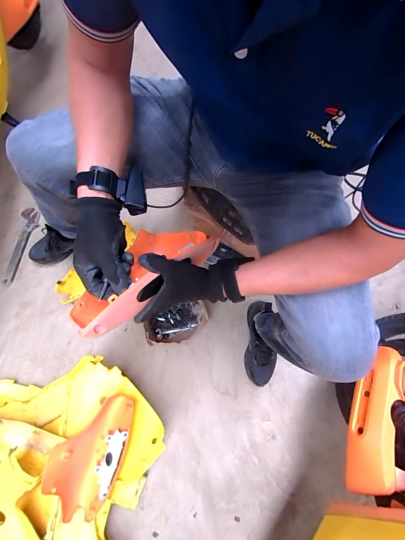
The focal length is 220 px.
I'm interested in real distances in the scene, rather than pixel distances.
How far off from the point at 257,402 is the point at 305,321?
0.559m

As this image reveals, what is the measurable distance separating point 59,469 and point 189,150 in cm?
80.1

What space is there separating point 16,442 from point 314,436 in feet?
3.035

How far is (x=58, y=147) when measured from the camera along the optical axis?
0.378m

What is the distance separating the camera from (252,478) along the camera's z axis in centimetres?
70.7

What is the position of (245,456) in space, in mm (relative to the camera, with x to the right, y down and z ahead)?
(139, 599, 717)

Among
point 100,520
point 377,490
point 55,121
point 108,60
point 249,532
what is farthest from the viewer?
point 249,532

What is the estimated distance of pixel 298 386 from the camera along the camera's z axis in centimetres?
75.8

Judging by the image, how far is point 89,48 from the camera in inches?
11.64

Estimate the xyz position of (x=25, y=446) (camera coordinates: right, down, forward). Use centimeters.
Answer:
(-52.8, 52.7, 66.8)

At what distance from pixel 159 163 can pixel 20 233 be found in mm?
725

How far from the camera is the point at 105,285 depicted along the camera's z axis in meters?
0.344

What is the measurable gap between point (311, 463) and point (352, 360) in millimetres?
656

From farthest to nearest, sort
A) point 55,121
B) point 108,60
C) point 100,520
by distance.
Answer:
point 100,520
point 55,121
point 108,60

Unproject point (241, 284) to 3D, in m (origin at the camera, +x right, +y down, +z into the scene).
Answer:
(0.058, 0.021, 0.331)

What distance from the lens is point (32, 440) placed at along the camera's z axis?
669mm

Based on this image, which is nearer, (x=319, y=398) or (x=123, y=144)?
(x=123, y=144)

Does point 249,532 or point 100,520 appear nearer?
point 100,520

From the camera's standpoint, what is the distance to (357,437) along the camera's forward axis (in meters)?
0.495

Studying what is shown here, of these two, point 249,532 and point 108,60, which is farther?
point 249,532

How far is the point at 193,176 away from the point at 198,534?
1.028 metres

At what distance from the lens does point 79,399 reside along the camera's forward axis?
66.6cm

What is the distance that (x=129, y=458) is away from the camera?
62.9 centimetres
